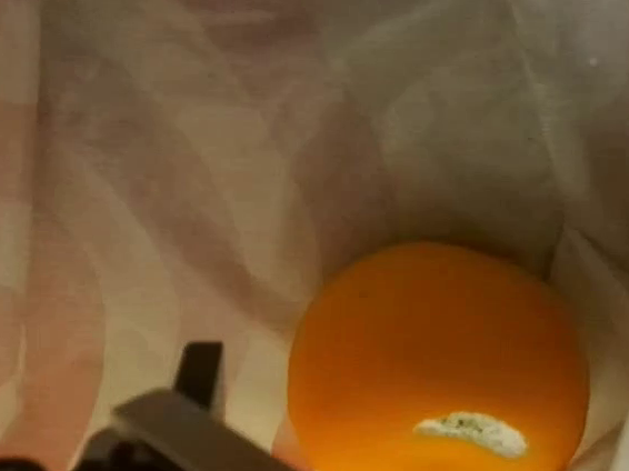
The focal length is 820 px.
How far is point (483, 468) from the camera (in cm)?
16.1
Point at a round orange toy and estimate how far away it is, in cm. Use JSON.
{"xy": [438, 373], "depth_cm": 15.8}
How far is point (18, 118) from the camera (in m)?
0.168
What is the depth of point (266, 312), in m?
0.195
